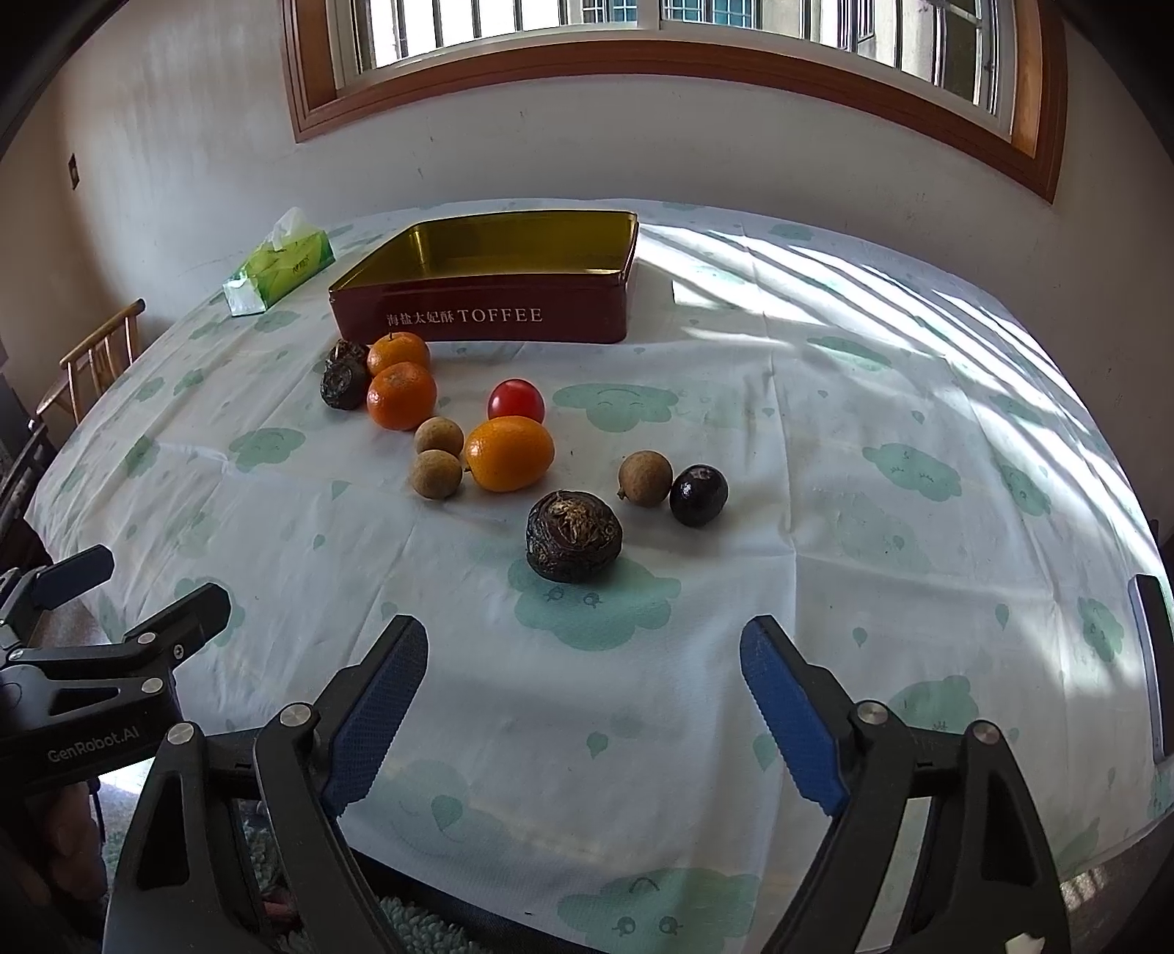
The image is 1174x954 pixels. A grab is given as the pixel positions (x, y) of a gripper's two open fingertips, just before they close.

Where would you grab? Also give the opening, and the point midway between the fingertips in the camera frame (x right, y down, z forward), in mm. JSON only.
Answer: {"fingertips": [[655, 533], [681, 466]], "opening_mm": 42, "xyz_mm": [38, -1, 202]}

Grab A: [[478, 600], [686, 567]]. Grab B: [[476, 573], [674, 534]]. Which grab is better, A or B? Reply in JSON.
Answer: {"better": "B", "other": "slips"}

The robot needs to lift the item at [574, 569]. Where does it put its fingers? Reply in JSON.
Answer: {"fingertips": [[501, 553], [649, 539]]}

